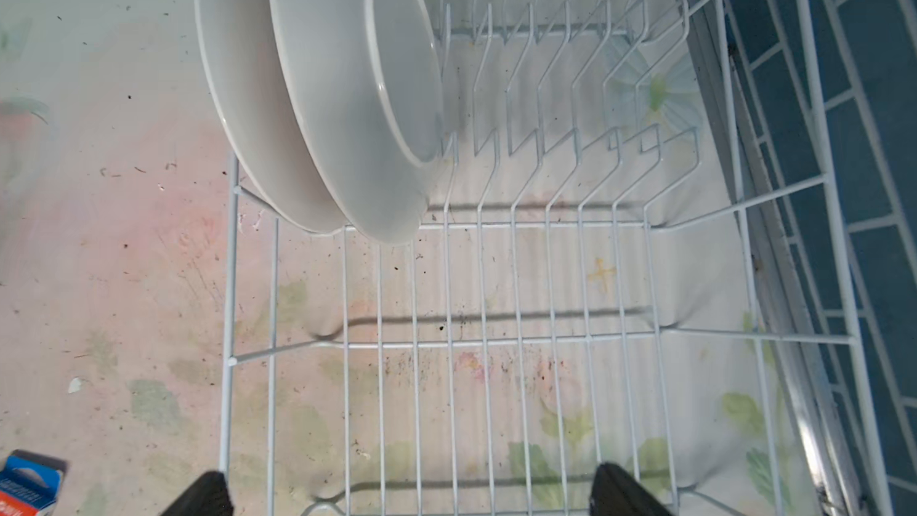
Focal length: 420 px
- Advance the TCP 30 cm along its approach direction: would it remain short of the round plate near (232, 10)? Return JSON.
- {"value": false}
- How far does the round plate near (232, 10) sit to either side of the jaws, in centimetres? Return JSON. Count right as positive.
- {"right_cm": -7.8}
